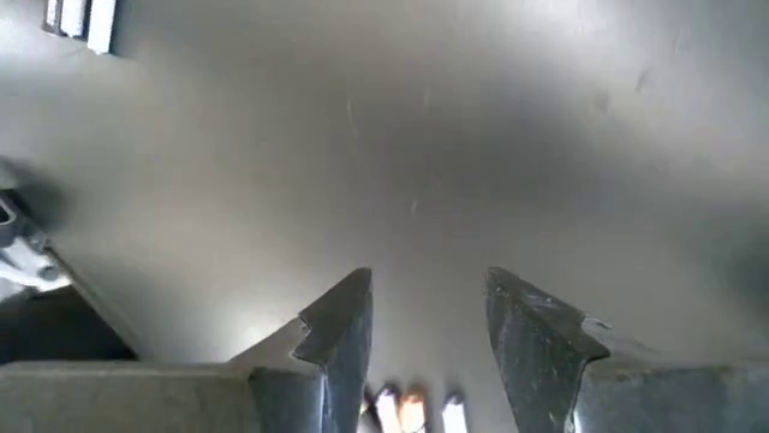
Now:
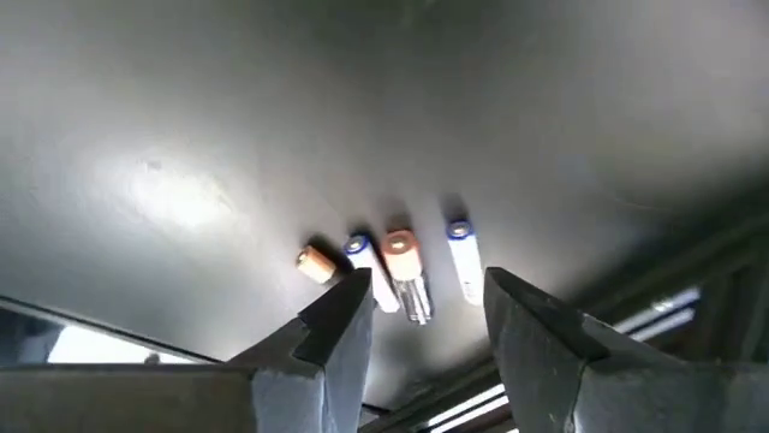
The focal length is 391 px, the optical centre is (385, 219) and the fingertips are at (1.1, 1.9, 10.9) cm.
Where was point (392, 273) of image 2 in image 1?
[403, 419]
